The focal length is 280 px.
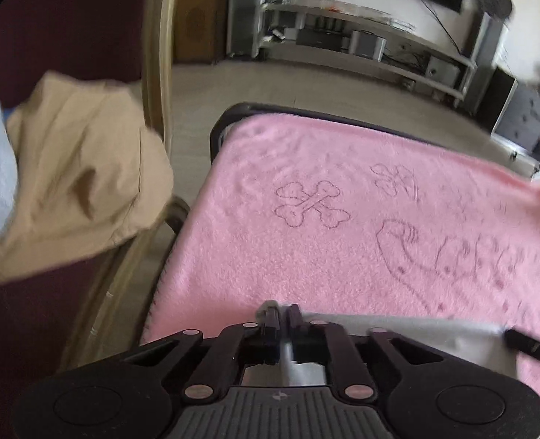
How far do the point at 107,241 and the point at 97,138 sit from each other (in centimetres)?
6.3

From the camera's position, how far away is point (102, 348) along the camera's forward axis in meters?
0.131

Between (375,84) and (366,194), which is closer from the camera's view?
(366,194)

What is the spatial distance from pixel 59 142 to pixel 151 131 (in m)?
0.099

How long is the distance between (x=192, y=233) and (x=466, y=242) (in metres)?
0.261

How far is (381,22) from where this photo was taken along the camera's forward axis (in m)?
1.484

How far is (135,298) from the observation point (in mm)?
167

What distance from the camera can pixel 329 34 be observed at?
1647 millimetres

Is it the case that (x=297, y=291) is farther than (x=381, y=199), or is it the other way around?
(x=381, y=199)

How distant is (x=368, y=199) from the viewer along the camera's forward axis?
25.1 centimetres

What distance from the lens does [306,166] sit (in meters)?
0.277

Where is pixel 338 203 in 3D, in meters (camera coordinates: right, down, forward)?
(0.062, -0.015, 0.243)

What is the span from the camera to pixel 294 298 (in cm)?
17.4

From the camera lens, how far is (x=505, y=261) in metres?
0.213

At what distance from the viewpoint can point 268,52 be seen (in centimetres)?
184.5

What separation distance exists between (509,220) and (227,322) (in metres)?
0.368

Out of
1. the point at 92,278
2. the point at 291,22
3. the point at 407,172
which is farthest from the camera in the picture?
the point at 291,22

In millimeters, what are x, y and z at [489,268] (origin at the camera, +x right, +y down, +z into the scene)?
(218, 43, 205)

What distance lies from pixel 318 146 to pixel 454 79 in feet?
7.043

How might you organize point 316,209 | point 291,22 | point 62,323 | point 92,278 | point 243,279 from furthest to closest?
point 291,22, point 316,209, point 243,279, point 92,278, point 62,323

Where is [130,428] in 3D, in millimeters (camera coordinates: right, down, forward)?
(-31, 43, 40)

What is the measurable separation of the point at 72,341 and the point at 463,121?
7.952 feet
